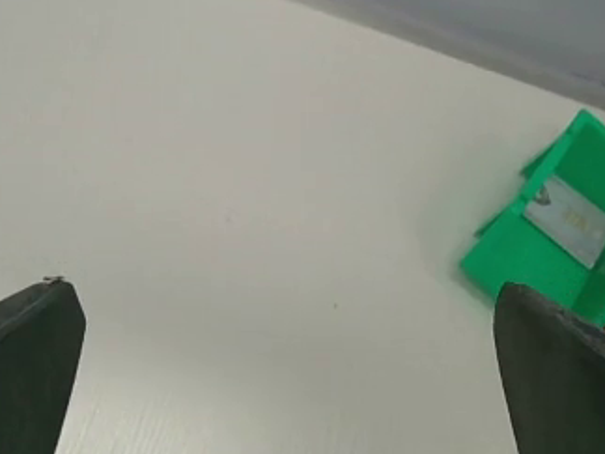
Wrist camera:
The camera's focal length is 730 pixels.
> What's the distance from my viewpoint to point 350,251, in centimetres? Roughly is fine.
61
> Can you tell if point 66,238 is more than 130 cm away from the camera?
No
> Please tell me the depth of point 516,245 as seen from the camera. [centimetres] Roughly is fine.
65
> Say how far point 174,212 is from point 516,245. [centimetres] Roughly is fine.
30
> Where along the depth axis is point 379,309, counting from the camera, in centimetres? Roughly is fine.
60
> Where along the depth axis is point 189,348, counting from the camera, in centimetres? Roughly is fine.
55
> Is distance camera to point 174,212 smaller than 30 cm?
No
